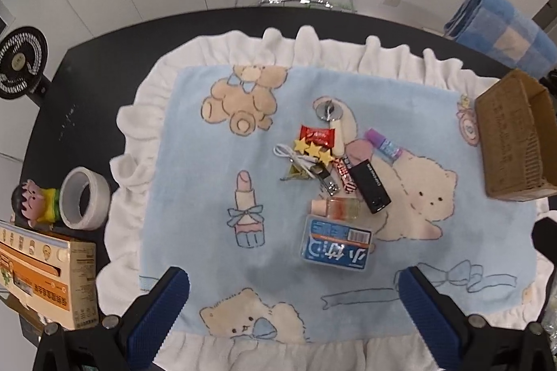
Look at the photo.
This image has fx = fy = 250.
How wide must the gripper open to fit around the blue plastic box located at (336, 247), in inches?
~2.0 inches
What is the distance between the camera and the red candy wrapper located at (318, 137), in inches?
~12.9 inches
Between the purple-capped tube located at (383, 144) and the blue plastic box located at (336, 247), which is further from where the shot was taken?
the purple-capped tube
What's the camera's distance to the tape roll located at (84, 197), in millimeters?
~314 millimeters
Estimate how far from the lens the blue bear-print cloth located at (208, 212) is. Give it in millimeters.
~309 millimeters
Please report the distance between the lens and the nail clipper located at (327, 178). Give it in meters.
~0.321 meters
